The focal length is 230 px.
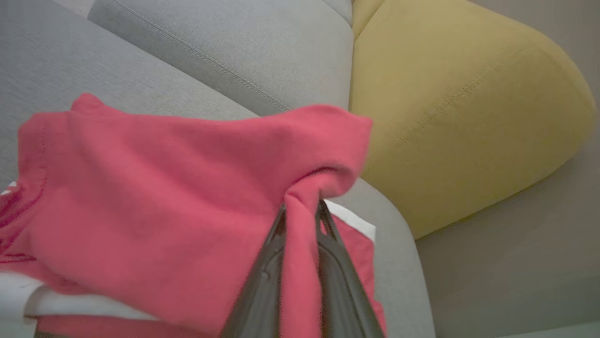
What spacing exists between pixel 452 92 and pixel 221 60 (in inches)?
16.47

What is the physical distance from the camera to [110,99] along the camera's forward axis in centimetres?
22.2

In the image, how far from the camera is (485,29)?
0.40m

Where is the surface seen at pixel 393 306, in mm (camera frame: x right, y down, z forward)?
(111, 141, 271)

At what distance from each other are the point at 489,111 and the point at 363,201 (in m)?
0.25

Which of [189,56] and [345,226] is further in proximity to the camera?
[189,56]

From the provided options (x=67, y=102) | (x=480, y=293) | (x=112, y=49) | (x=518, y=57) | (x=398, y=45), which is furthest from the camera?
(x=398, y=45)

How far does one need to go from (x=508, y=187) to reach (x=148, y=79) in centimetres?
64.8

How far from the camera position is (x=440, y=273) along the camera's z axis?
0.57 m

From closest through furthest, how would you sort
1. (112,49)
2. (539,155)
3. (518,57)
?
1. (112,49)
2. (518,57)
3. (539,155)

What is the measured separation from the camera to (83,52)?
24.5 cm

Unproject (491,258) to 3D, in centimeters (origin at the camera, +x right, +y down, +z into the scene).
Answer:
(41.4, 15.4, 48.5)

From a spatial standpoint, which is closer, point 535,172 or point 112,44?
point 112,44

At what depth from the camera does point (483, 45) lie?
0.38m

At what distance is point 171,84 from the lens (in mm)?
297

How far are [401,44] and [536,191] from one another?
501 mm

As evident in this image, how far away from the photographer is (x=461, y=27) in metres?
0.46

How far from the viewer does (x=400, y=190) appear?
509 millimetres

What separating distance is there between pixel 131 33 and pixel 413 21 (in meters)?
0.74

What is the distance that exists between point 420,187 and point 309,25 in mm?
710

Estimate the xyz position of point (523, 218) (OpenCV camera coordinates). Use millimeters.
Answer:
(462, 65, 461)

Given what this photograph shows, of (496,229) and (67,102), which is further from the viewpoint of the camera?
(496,229)

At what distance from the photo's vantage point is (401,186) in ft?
1.64
